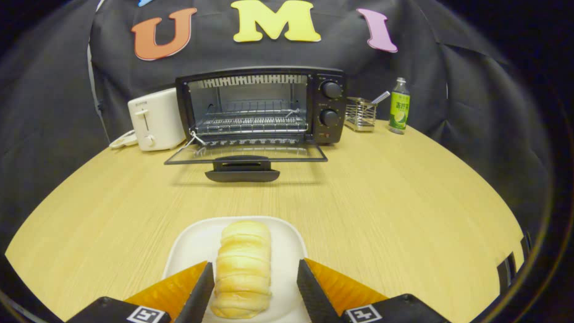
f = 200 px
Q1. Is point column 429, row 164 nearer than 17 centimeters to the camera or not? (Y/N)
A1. N

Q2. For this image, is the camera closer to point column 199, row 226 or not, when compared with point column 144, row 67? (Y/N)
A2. Y

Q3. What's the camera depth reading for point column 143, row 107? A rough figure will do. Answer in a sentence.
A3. The distance from the camera to point column 143, row 107 is 34 centimeters.

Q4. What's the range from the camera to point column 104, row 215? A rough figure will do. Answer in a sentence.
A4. From the viewpoint of this photo, point column 104, row 215 is 20 centimeters away.

